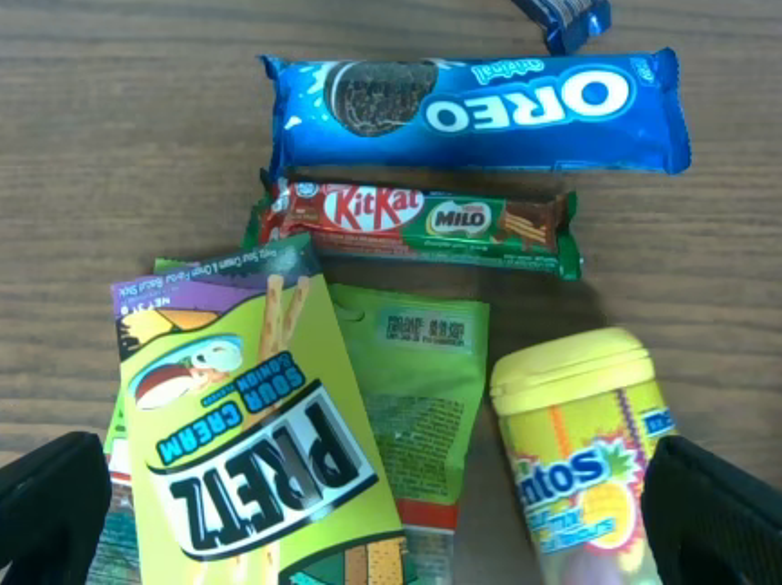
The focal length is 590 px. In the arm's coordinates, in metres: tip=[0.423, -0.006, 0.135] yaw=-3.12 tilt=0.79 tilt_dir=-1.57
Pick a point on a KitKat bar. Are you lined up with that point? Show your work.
KitKat bar: pixel (363, 221)
Where the gripper would land if it went straight down: (359, 465)
Error right in the picture ≈ 0.000 m
Error up in the picture ≈ 0.095 m
Picture right, in the arm's axes = (cos(yaw), sin(yaw)) = (cos(-3.12), sin(-3.12)) = (-1.000, -0.022)
Picture up, in the arm's axes = (-sin(yaw), cos(yaw)) = (0.022, -1.000)
Move = error right × picture right + error up × picture up = 0.000 × (-1.000, -0.022) + 0.095 × (0.022, -1.000) = (0.002, -0.095) m
New position = tip + move = (0.423, -0.006) + (0.002, -0.095) = (0.425, -0.101) m
Distance to move = √(0.002² + (-0.095)²) = 0.095 m
Lined up (within 0.02 m)? 0.095 ≥ 0.02, so no
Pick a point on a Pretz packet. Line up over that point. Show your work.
Pretz packet: pixel (264, 502)
Where the gripper would land if it went straight down: (359, 465)
Error right in the picture ≈ -0.030 m
Error up in the picture ≈ -0.011 m
Picture right, in the arm's axes = (cos(yaw), sin(yaw)) = (cos(-3.12), sin(-3.12)) = (-1.000, -0.022)
Picture up, in the arm's axes = (-sin(yaw), cos(yaw)) = (0.022, -1.000)
Move = error right × picture right + error up × picture up = -0.030 × (-1.000, -0.022) + (-0.011) × (0.022, -1.000) = (0.030, 0.012) m
New position = tip + move = (0.423, -0.006) + (0.030, 0.012) = (0.453, 0.006) m
Distance to move = √(0.030² + 0.012²) = 0.032 m
Lined up before the move (within 0.02 m)? 0.032 ≥ 0.02, so no
